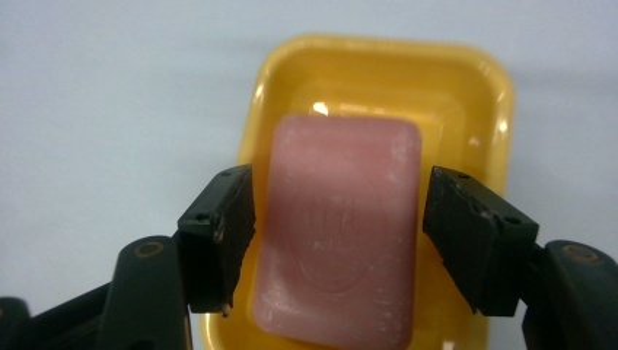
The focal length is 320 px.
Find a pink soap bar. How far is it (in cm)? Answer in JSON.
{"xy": [333, 295], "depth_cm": 8.3}
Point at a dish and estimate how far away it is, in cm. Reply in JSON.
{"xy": [436, 85], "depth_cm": 12.2}
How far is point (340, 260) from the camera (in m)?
0.08
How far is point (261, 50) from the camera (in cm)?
16.5
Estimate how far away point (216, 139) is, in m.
0.16
